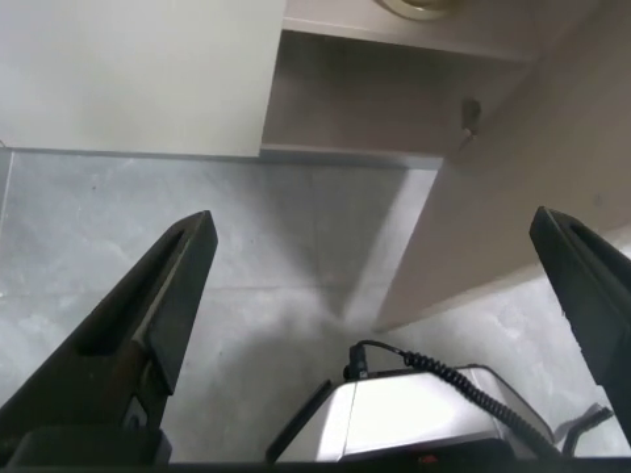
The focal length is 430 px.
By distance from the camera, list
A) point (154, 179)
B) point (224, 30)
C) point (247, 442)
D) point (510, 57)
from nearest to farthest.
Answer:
point (224, 30) < point (510, 57) < point (247, 442) < point (154, 179)

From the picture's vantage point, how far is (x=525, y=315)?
0.904 metres

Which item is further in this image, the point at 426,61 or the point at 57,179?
the point at 426,61

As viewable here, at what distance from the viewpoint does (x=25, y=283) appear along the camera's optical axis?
0.715 metres

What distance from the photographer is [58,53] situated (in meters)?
0.513

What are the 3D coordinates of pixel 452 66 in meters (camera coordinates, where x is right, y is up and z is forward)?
(0.269, 0.333, 0.825)

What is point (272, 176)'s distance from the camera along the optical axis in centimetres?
88.3

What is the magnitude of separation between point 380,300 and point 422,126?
0.356 meters

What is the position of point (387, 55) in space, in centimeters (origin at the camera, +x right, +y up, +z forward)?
(14.8, 37.1, 87.7)

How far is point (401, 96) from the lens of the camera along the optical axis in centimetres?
85.7

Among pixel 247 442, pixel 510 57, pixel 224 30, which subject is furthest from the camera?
pixel 247 442

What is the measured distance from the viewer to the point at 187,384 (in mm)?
720

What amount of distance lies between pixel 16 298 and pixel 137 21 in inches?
19.24

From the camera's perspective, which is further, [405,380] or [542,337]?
[542,337]

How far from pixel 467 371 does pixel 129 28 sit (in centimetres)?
59.9

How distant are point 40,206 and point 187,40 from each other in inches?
17.52

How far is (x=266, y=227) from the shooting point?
0.844m

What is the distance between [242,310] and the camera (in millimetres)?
780

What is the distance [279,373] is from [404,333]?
9.97 inches

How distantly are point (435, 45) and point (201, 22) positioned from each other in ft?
0.958

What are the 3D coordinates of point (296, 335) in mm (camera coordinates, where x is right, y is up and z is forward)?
(-34, -182, 785)

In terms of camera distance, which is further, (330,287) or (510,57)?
(330,287)

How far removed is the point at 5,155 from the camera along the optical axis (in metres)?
0.756
